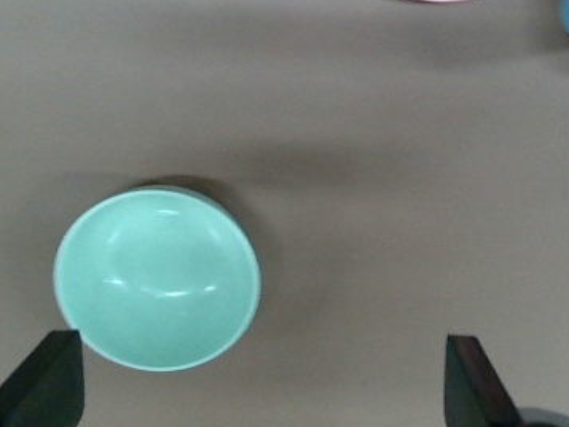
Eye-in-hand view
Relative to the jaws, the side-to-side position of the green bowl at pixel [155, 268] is 4 in left.
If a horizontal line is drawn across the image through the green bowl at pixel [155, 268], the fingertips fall below it.
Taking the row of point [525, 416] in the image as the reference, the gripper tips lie above it.
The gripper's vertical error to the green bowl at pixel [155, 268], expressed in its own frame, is 3 in down.
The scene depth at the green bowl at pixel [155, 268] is 18 in.
